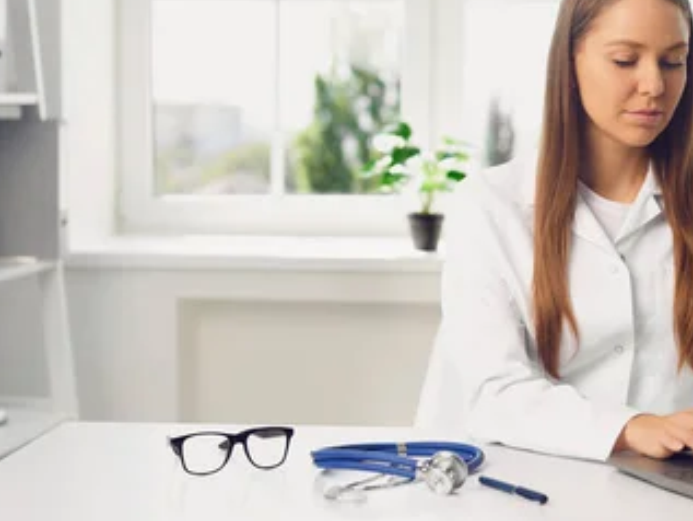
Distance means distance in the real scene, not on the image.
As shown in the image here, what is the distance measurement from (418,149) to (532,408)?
6.58 feet

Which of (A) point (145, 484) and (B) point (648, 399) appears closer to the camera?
(A) point (145, 484)

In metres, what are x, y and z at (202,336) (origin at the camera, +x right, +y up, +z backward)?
(-0.33, -0.17, -4.00)

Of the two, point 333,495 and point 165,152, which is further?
point 165,152

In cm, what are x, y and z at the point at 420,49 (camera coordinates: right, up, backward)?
(18, 51, -421)

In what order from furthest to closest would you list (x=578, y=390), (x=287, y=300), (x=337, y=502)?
1. (x=287, y=300)
2. (x=578, y=390)
3. (x=337, y=502)

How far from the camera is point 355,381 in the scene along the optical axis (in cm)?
397

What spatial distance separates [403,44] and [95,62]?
0.75 m

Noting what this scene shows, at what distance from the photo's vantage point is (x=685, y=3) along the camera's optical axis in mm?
2144

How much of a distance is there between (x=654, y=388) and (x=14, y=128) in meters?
1.84

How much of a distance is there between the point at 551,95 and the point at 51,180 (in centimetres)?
164

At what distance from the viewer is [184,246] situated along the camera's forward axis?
4.09m

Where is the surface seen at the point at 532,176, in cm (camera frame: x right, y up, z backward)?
(24, 11, -221)

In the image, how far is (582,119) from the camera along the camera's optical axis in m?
2.19

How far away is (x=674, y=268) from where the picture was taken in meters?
2.15

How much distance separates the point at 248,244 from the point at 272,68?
0.45 m

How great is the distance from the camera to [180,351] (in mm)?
3970

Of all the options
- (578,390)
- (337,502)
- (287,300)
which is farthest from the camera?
(287,300)

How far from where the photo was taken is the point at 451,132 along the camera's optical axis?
13.9ft

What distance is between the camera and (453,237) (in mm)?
2188

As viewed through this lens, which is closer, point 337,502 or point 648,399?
point 337,502

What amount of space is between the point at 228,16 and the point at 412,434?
7.89ft

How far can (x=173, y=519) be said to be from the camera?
1.66 metres
